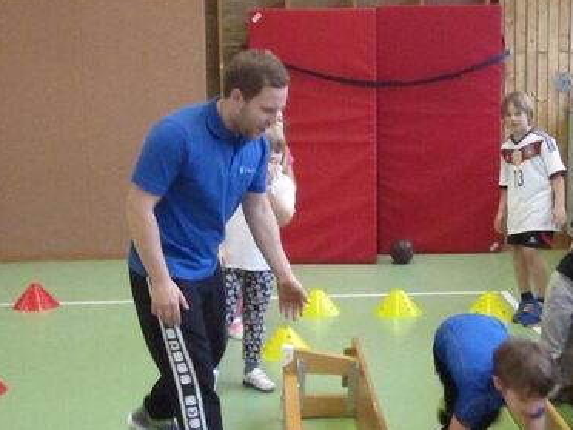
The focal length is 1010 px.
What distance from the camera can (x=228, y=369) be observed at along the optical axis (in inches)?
201

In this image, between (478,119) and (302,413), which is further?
(478,119)

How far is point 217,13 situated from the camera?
866cm

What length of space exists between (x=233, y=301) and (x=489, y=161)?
3514 mm

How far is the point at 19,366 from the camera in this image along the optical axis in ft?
17.4

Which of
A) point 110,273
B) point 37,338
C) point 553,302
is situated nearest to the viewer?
point 553,302

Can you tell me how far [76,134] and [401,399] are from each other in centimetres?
453

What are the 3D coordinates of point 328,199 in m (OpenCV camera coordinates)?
(0.33, -0.12, 7.94)

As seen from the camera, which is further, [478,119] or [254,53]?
[478,119]

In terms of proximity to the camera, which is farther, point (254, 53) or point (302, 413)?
point (302, 413)

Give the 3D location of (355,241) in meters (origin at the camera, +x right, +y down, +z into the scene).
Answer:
(0.54, 0.21, 7.95)

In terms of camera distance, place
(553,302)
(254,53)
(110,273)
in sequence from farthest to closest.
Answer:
1. (110,273)
2. (553,302)
3. (254,53)

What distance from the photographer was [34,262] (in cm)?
834

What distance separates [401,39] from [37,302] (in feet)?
11.3

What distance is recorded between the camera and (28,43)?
26.8ft

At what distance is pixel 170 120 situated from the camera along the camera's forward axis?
124 inches

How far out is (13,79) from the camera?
8205 mm

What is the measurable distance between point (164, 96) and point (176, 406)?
5.15 metres

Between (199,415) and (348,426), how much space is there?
44.1 inches

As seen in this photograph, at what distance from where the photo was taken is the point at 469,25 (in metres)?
7.89

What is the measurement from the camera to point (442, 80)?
26.1 ft

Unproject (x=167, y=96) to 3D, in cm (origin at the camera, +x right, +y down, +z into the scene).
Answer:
(-95, -95, 821)

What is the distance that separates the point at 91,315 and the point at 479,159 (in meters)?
3.37
